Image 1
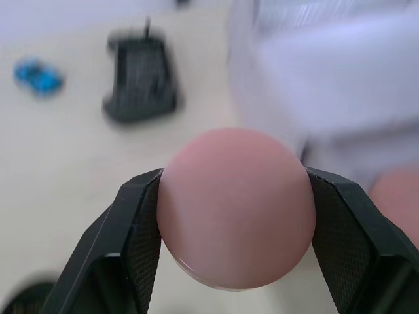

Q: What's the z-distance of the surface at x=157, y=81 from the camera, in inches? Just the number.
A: 14.6
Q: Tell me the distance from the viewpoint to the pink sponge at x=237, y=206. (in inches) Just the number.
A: 3.1
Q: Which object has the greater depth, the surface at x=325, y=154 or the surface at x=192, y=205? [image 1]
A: surface at x=325, y=154
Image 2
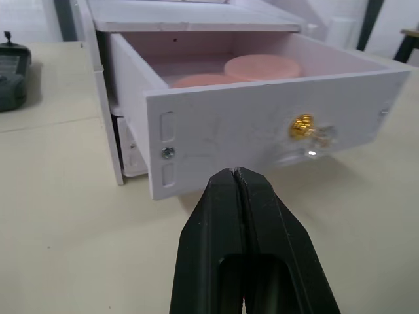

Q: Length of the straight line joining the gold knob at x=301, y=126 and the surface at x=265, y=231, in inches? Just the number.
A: 3.2
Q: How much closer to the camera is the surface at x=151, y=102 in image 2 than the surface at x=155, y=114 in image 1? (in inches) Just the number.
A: 9.2
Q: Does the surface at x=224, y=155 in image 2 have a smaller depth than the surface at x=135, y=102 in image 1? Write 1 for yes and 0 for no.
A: 1
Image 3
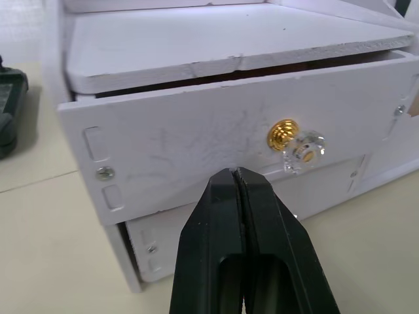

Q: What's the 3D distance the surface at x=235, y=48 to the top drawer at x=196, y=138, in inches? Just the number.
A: 1.4
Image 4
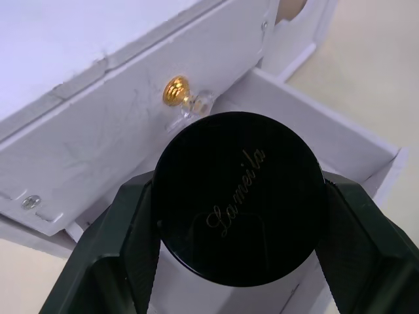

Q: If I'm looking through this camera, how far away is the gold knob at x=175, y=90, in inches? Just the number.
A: 4.4
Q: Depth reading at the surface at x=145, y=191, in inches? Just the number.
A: 2.9
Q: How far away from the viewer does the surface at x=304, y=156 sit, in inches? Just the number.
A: 3.0
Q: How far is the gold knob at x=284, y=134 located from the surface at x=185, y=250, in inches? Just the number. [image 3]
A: 2.3
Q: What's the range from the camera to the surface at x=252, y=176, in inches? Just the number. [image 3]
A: 3.4
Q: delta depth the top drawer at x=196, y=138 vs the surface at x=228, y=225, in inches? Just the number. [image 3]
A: 0.9
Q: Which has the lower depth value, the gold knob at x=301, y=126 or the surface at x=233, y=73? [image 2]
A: gold knob at x=301, y=126
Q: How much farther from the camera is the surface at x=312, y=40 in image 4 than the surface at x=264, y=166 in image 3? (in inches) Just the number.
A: 5.1
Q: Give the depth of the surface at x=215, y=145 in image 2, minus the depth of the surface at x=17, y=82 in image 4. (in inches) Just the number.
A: 1.2
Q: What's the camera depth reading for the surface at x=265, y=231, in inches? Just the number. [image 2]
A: 2.4
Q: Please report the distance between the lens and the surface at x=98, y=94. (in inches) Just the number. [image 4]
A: 3.3
